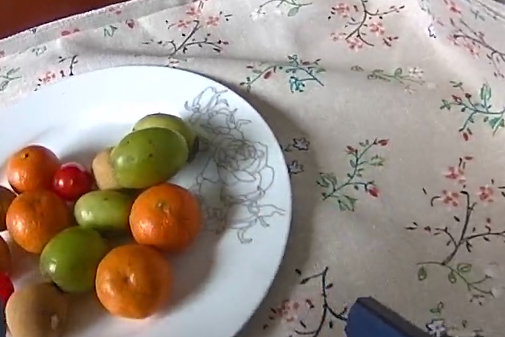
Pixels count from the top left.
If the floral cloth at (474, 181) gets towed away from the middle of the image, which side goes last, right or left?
left
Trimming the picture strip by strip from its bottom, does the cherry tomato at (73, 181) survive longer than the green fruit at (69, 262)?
yes
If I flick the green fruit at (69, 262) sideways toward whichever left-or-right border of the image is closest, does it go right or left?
left
